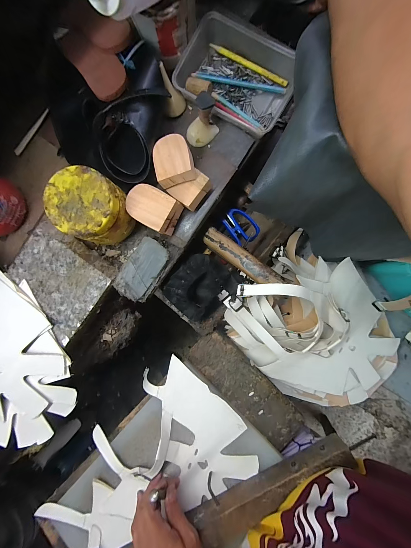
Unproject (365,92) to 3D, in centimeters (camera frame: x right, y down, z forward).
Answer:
(13.6, -15.4, 18.9)

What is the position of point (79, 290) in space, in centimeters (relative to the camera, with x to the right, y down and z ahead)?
(-20.5, 2.7, 36.2)

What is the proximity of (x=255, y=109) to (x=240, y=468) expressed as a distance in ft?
2.00

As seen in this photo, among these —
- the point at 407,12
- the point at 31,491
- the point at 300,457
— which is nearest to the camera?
the point at 407,12

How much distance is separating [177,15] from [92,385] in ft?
3.98

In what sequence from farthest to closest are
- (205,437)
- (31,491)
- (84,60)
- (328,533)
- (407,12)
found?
(31,491)
(205,437)
(84,60)
(328,533)
(407,12)

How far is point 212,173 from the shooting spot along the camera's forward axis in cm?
36.5

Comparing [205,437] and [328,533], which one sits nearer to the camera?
[328,533]

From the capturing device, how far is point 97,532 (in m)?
0.40

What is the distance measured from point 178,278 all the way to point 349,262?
0.31m

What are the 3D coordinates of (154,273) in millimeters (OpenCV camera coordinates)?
(-85, -2, 373)

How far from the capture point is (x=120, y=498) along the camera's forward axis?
400 mm

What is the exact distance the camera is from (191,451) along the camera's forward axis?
1.335 ft

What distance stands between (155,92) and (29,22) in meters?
0.24

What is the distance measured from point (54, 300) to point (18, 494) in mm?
927

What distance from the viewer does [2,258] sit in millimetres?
396

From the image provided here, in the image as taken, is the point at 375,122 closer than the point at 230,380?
Yes

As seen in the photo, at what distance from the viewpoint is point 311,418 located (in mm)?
981

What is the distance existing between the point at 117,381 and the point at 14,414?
0.70 m

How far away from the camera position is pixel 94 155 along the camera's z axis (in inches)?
13.26

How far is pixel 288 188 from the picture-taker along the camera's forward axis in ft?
0.98

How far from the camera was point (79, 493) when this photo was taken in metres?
0.41
